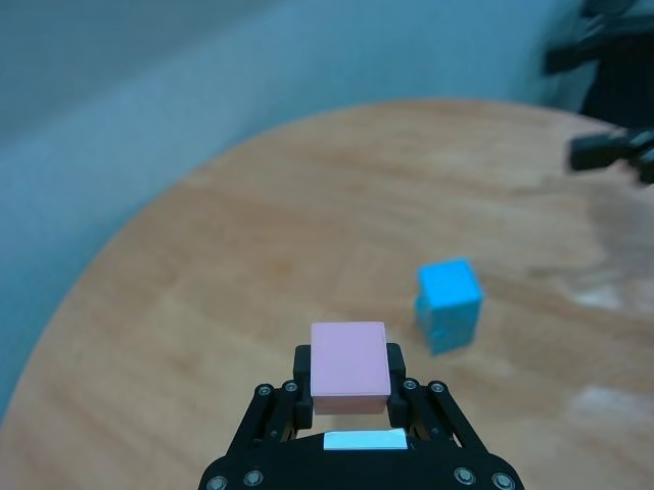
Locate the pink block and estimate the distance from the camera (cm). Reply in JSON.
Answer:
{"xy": [349, 365], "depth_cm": 14.8}

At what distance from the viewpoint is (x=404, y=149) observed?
16.43 inches

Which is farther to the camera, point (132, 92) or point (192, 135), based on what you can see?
point (192, 135)

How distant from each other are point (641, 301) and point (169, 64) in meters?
0.446

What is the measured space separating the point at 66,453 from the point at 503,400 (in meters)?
0.292

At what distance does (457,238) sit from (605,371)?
0.136 metres

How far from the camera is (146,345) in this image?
32.0cm

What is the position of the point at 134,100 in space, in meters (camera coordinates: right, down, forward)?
(-0.184, -0.145, 0.389)

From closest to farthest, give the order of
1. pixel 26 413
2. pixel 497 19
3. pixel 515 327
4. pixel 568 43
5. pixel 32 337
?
pixel 568 43, pixel 515 327, pixel 26 413, pixel 32 337, pixel 497 19

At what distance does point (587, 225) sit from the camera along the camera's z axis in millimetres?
314

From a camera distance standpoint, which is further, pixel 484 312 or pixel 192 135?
pixel 192 135

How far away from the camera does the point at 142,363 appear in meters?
0.310

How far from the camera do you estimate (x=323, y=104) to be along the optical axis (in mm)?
568

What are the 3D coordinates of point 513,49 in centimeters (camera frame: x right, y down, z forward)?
(43.2, -45.2, 89.8)

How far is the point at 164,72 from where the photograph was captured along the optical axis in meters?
0.397

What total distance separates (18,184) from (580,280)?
1.533ft

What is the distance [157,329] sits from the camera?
0.328 meters

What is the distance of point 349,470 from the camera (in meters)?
0.104
